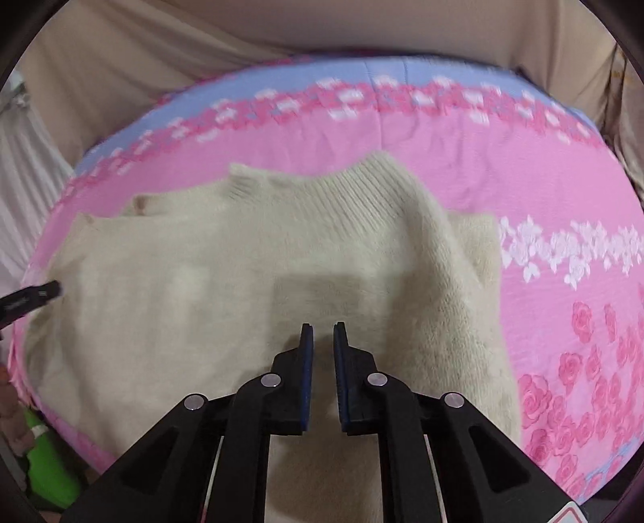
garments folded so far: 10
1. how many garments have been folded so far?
10 garments have been folded so far.
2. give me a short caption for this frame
Gripper poised over a cream knit on a pink floral cloth.
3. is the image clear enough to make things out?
Yes, it's a bit soft but evenly lit enough to make out the main items.
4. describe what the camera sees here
A black two-finger gripper is over a cream knit garment lying on a pink floral cloth with a blue border, with beige fabric behind it.
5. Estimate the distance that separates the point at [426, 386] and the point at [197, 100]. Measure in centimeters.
about 57.3 centimetres
